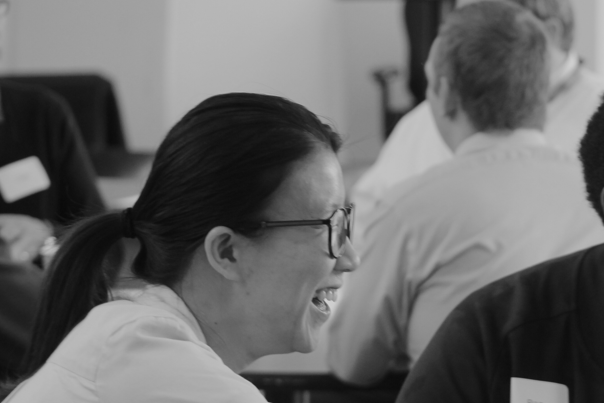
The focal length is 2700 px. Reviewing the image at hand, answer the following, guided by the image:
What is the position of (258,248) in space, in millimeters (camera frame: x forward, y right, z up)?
(2585, -42, -45)

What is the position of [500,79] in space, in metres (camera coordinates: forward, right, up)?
(5.33, 0.39, 0.24)

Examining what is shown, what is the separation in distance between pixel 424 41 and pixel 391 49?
2.36 meters

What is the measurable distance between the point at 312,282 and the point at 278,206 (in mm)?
89

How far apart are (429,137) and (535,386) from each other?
4505 mm

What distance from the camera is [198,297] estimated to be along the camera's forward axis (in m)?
2.62

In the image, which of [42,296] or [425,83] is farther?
[425,83]

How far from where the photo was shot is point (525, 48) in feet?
18.0

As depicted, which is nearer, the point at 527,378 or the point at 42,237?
the point at 527,378

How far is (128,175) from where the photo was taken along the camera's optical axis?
515 inches

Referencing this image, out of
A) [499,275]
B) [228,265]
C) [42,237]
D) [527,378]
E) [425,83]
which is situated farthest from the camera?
[425,83]

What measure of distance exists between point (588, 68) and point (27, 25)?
332 inches

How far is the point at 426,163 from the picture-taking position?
7.65 m

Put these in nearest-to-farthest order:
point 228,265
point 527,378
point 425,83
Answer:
1. point 228,265
2. point 527,378
3. point 425,83

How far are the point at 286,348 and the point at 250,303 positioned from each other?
81mm

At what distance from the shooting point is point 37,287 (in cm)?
494

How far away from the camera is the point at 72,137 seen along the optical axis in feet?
22.6

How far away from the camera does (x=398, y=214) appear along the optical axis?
16.4 feet

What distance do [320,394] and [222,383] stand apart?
361 cm

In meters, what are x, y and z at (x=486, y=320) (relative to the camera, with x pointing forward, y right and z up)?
(3.28, 0.22, -0.14)

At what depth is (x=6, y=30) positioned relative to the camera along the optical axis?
1976 cm

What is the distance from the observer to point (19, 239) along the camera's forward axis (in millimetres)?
5902

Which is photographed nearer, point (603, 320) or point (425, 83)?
point (603, 320)
